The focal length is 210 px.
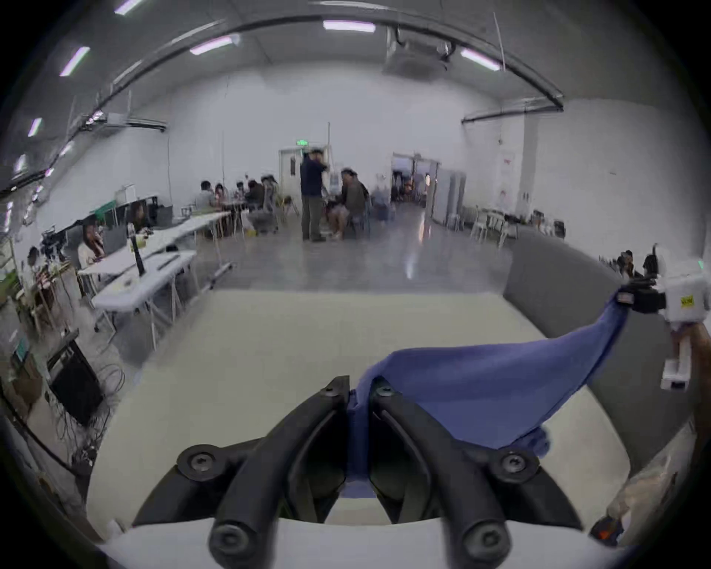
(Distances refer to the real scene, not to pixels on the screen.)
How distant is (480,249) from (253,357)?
16.078 feet

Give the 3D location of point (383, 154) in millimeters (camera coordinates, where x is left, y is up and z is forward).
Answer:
(-874, 4093, 5768)

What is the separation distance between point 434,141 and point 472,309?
6909mm

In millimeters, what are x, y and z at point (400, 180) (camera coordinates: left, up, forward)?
(-1535, 3608, 6601)

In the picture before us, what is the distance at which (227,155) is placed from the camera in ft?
16.83

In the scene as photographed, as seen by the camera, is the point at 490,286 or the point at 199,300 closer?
the point at 199,300

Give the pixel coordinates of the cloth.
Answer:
[481,389]

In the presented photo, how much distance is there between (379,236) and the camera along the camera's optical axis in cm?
435.1

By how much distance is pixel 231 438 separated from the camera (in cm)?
42.6

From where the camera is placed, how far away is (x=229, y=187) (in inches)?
223.36

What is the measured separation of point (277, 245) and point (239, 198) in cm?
169.3

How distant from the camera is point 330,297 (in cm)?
114.5

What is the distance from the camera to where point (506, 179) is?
562.4 centimetres

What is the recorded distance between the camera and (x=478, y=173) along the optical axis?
20.115 ft

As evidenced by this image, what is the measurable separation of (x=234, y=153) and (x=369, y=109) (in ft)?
14.56

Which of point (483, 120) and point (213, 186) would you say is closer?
point (483, 120)

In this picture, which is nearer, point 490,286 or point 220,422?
point 220,422

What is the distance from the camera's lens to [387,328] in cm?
93.5
